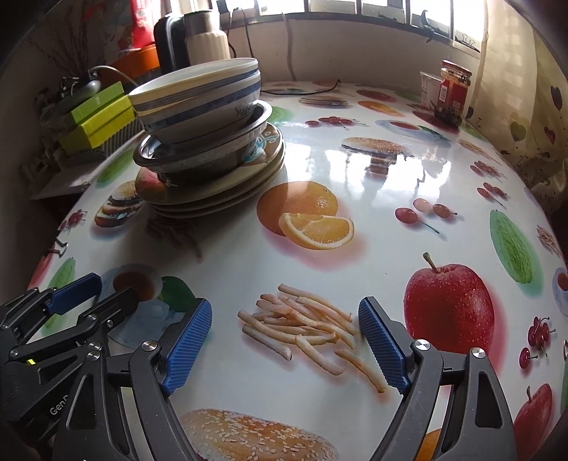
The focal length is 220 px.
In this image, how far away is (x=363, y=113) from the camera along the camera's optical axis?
303 millimetres

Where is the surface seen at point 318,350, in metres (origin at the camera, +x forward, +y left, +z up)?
(0.107, -0.019, -0.059)

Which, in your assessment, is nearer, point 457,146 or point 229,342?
point 229,342

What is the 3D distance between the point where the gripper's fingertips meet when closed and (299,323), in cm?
1.7

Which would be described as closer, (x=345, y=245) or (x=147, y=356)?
(x=147, y=356)

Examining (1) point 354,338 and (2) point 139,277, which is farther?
(2) point 139,277

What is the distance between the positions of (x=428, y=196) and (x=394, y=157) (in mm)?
66

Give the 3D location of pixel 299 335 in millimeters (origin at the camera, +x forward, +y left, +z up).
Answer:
(113, -9, -52)

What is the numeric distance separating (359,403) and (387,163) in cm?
21.9

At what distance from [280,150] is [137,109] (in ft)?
0.408

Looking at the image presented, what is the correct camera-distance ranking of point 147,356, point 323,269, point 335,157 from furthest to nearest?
point 335,157 → point 323,269 → point 147,356

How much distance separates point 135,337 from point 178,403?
56 millimetres

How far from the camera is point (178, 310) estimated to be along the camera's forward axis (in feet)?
0.417

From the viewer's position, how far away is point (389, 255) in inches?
5.44

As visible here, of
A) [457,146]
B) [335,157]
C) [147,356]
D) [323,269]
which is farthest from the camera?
[457,146]

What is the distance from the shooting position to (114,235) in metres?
0.176

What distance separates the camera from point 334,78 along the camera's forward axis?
478 millimetres

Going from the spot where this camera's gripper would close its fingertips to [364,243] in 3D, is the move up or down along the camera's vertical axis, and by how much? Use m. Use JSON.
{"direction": "up", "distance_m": 0.035}

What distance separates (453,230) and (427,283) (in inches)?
2.57

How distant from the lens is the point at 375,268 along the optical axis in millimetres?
134

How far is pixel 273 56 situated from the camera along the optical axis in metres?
0.457

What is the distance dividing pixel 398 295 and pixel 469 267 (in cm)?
7.4

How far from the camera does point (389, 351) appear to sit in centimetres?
7.4

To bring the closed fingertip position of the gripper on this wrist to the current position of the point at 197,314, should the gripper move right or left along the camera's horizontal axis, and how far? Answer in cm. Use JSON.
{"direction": "left", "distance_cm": 4.4}

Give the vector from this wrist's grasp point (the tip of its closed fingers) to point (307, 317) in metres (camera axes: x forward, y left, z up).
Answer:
(-0.010, -0.012, -0.007)

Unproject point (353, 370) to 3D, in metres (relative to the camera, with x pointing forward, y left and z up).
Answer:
(0.097, -0.037, -0.069)

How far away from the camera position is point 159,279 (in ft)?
0.466
